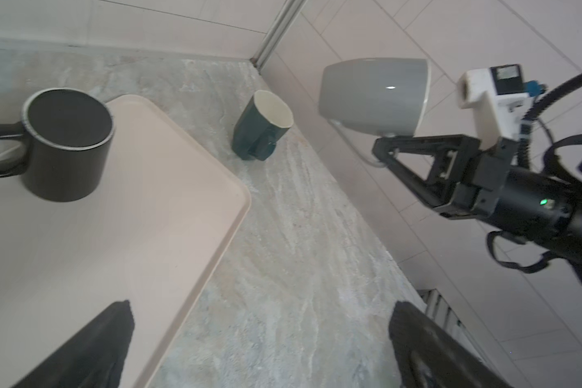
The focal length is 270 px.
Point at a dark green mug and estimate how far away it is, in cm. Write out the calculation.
Pixel: (260, 129)
Edges: (241, 159), (280, 98)
Apparent size = √((280 − 241)² + (159 − 98)²) = 72 px
Real size ≈ 12.9 cm
Depth = focal length × real size / apparent size = 270 × 12.9 / 72 = 48.4 cm
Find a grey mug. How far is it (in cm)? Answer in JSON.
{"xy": [375, 95], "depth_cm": 27.7}
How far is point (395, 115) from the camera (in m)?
0.276
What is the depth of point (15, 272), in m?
0.266
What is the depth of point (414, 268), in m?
0.678
